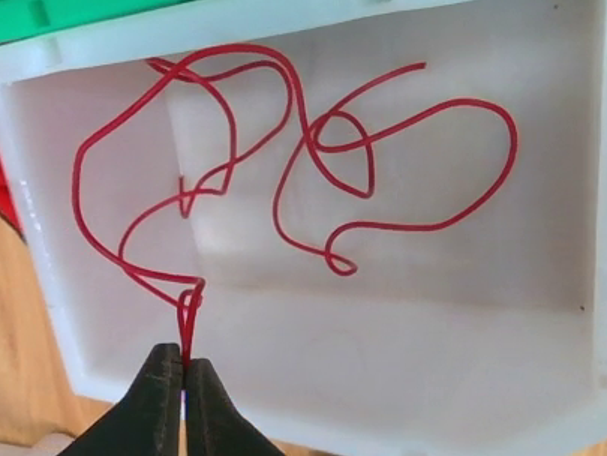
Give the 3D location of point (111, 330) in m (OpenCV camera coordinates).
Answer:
(-0.068, 0.036, 0.221)

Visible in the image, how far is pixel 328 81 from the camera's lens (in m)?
0.221

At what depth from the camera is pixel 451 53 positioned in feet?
0.668

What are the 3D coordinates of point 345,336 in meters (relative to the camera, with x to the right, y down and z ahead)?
(0.013, 0.036, 0.217)

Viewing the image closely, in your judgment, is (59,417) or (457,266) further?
(59,417)

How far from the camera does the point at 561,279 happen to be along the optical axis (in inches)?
8.44

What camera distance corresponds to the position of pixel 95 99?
21.4 centimetres

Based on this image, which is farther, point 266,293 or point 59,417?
point 59,417

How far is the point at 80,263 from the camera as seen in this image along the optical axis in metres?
0.210

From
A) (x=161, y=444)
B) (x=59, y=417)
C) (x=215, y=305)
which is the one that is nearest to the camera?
(x=161, y=444)

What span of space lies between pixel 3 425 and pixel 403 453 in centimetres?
33.4

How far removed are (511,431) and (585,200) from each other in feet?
0.246

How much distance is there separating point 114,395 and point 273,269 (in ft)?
0.265

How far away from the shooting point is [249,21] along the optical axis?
0.143m

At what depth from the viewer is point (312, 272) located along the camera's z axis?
25.0cm

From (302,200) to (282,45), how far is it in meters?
0.054

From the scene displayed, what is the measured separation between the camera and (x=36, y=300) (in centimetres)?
33.5

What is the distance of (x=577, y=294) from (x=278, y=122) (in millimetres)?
111

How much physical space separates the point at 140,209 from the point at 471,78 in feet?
0.393

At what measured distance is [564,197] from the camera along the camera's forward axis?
0.674 ft

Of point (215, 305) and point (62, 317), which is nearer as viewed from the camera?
point (62, 317)

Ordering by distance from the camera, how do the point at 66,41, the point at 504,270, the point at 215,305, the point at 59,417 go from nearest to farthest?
the point at 66,41
the point at 504,270
the point at 215,305
the point at 59,417

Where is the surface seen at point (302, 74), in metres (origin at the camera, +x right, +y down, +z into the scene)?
(-0.002, -0.051, 0.224)
